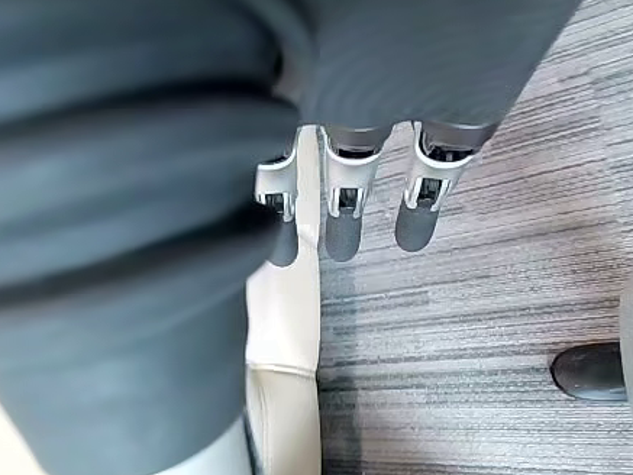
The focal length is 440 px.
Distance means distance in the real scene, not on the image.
direct distance the spot at column 626, row 226–the spot at column 585, row 106: 17.9 centimetres
measured depth of the spot at column 616, row 158: 58.8 centimetres
farther one between the spot at column 626, row 226 and the spot at column 233, row 5: the spot at column 626, row 226
